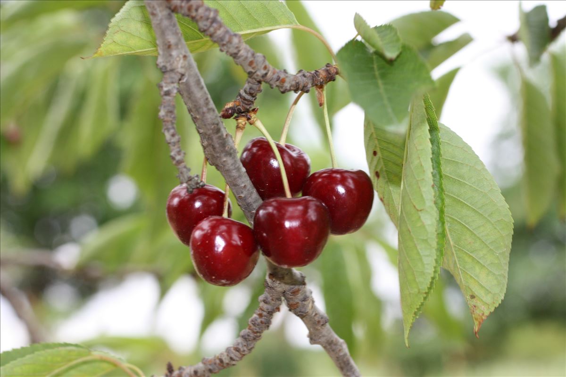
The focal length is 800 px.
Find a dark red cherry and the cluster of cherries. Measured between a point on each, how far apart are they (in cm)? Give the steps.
Dark red cherry: pixel (292, 229), depth ~ 24.3 cm
Cluster of cherries: pixel (272, 217), depth ~ 24.6 cm
Offset across the image ~ 0.7 cm
Depth offset = 24.6 - 24.3 = 0.3 cm
Straight-line distance = sqrt(offset across the image**2 + depth offset**2) = sqrt(0.7**2 + 0.3**2) = 0.8 cm
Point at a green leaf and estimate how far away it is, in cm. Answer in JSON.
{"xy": [419, 217], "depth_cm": 22.5}
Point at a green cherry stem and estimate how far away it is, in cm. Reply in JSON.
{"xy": [235, 144], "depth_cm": 25.6}
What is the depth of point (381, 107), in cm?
21.7
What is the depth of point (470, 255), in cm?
26.5
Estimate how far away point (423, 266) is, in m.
0.224
